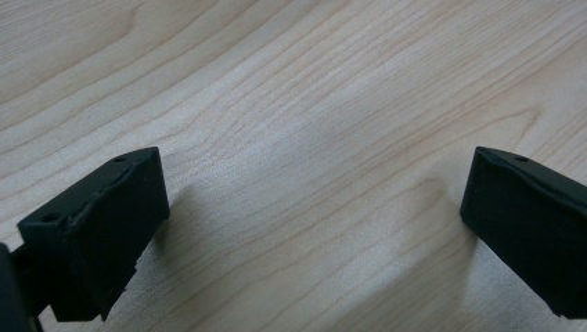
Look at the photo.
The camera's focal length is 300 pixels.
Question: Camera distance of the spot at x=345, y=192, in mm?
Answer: 100 millimetres

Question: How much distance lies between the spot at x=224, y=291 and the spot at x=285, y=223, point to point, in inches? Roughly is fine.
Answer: 1 inch

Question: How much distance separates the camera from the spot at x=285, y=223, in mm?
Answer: 96 millimetres

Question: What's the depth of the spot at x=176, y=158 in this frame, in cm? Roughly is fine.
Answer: 10 centimetres

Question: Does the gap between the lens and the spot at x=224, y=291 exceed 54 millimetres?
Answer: Yes

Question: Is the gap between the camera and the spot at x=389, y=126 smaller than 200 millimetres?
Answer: Yes

